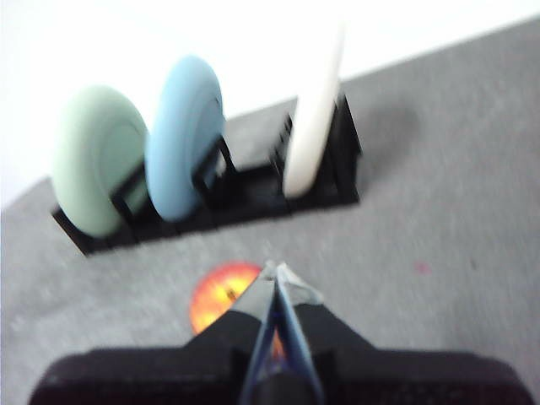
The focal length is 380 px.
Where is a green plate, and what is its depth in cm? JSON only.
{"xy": [99, 158], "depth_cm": 45.5}
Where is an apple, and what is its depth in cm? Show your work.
Location: (217, 292)
Endpoints: (189, 319), (246, 262)
Size in the image = √((246 − 189)² + (319 − 262)²) = 81 px
Real size ≈ 5.8 cm
Depth = focal length × real size ÷ size in the image = 380 × 5.8 ÷ 81 = 27.2 cm
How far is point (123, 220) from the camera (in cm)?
49.7
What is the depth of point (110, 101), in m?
0.464
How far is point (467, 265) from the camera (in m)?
0.290
